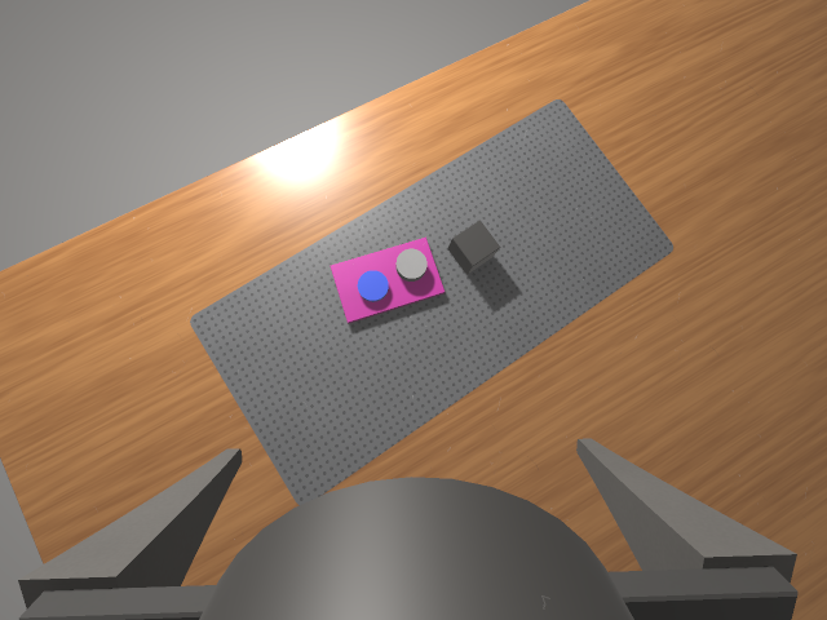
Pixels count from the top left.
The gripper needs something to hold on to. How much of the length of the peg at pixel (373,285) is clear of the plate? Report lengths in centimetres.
0.9
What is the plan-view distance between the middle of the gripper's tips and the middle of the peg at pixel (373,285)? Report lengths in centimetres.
12.7
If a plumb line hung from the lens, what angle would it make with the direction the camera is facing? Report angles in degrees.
10
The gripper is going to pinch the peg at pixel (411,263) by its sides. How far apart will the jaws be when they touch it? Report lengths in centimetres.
3.4
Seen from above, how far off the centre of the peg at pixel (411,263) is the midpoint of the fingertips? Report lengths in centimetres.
14.8
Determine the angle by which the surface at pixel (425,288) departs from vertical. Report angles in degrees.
89
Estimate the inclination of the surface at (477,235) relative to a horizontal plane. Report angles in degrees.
0
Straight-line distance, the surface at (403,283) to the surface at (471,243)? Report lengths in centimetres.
8.6
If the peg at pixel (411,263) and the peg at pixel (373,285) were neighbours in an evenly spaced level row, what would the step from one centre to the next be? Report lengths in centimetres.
4.8
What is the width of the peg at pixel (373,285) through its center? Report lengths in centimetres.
3.4
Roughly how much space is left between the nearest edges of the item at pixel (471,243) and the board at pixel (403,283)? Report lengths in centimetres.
2.1
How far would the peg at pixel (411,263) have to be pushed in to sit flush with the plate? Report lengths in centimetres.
1.5
